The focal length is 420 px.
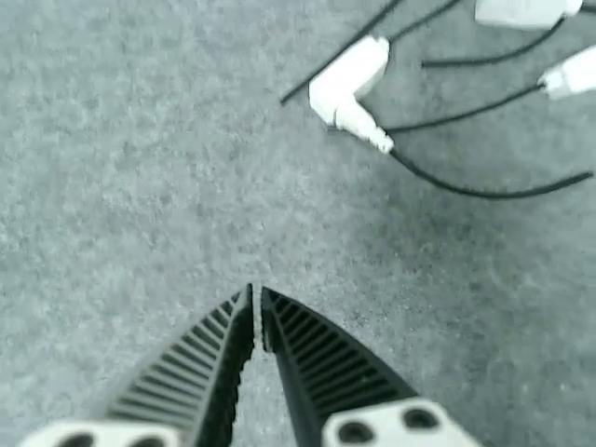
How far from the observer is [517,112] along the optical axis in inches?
9.34

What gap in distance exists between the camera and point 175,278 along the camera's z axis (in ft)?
0.843

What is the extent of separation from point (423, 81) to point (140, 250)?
0.198m

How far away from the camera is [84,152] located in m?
0.269

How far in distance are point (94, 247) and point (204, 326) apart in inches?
7.43

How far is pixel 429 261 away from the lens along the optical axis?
23.9cm

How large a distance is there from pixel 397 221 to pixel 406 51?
0.327ft

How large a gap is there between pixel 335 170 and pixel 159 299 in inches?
5.21

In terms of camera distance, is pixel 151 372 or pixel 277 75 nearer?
pixel 151 372

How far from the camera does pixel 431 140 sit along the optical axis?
0.793ft

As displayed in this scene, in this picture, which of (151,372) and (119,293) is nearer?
(151,372)

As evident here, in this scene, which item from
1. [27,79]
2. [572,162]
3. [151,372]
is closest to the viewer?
[151,372]

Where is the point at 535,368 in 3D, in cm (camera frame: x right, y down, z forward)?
(13.1, 7.7, 22.9)

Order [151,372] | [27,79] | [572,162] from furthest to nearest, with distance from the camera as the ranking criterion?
[27,79] > [572,162] > [151,372]

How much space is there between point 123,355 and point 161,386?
0.195 m

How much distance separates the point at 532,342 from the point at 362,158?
13.7 cm

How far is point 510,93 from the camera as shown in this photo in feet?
0.782

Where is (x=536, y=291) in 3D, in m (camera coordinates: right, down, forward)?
(0.132, 0.036, 0.231)

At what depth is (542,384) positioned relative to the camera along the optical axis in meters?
0.229

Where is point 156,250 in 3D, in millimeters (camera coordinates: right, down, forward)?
(-86, 15, 260)

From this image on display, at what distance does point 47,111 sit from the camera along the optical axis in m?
0.274

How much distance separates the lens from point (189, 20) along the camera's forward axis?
26.5 centimetres
